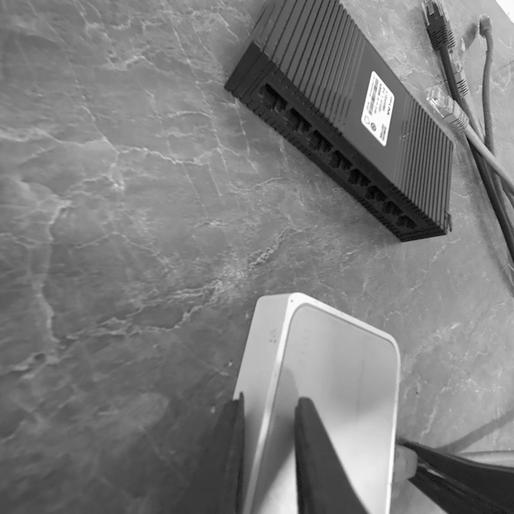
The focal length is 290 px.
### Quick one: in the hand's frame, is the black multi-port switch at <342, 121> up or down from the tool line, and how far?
Up 3.1 inches.

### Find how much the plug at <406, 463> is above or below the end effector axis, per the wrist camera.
Down 2.5 inches.

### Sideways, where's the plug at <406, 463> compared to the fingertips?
Right 2.8 inches.

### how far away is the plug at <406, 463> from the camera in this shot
5.6 inches.

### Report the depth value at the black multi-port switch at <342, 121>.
5.1 inches.

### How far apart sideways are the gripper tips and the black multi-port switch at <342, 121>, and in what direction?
Right 1.4 inches.

